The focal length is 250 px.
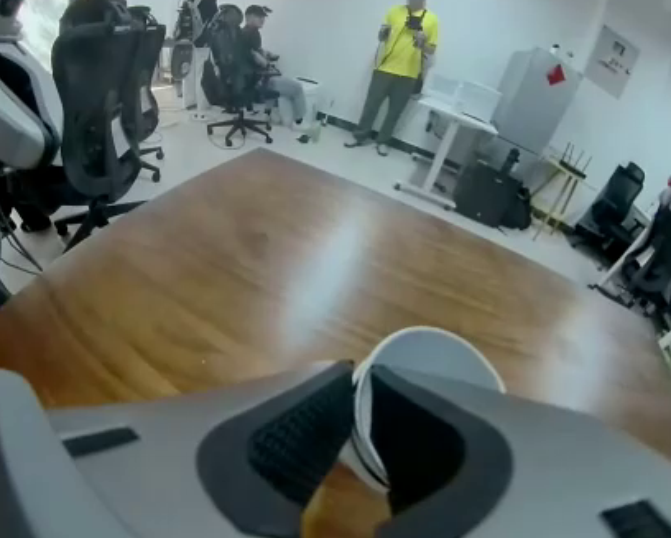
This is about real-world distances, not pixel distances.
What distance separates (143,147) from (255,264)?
2512 mm

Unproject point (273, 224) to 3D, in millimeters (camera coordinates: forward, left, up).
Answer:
(328, 84, 58)

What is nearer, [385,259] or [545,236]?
[385,259]

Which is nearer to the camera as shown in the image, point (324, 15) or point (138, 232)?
point (138, 232)

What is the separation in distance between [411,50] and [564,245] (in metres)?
2.520

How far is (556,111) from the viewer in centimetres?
133.6

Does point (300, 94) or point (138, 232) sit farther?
point (300, 94)

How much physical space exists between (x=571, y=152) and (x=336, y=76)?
269.7cm

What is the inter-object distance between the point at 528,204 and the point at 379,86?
1872 millimetres

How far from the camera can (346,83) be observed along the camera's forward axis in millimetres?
2462

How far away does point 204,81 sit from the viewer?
1.656m

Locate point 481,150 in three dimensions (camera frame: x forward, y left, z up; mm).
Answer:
(1747, -1240, 997)

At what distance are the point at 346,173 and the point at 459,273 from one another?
6.301ft

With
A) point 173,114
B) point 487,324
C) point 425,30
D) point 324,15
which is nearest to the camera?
point 487,324

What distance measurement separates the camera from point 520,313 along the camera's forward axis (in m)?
0.289

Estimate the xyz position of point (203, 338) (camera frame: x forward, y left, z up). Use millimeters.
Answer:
(213, 119, -64)

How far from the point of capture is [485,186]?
1.679m

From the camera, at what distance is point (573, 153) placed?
1632 mm

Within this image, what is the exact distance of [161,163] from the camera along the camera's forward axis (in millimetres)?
1701

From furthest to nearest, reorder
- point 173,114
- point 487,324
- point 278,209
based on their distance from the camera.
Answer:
point 173,114 > point 278,209 > point 487,324

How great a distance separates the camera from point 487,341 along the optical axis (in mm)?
255

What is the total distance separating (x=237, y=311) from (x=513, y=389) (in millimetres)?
296

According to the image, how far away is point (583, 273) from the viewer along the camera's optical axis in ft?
5.611
